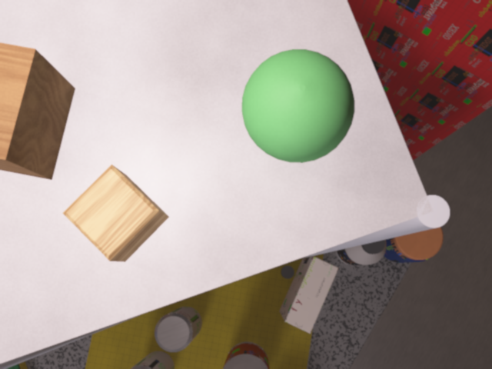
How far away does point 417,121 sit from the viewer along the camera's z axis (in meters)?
1.288

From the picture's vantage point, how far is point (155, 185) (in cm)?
21.6

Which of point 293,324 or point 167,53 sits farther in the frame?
point 293,324

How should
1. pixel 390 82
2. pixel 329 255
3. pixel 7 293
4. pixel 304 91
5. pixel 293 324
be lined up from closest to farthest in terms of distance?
pixel 304 91 → pixel 7 293 → pixel 293 324 → pixel 329 255 → pixel 390 82

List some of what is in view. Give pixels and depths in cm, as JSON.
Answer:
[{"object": "cube", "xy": [115, 214], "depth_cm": 18.9}, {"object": "can", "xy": [177, 329], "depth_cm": 71.8}]

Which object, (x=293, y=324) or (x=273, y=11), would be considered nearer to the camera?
(x=273, y=11)

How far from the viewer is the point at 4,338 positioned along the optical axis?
20.7 centimetres

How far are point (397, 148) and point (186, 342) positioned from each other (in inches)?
22.43

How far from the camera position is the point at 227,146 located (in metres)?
0.218

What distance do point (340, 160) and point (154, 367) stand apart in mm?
601

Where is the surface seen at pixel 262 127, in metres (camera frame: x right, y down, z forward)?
(0.006, -0.020, 0.185)

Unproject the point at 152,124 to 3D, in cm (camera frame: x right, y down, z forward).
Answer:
(-4.0, -2.5, 22.0)

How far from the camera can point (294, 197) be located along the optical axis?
0.702 feet

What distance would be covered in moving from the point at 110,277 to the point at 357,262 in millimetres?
591

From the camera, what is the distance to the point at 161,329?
0.719 metres

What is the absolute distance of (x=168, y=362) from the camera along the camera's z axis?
2.644 ft

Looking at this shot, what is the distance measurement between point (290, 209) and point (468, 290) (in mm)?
1754

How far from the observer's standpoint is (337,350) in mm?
839
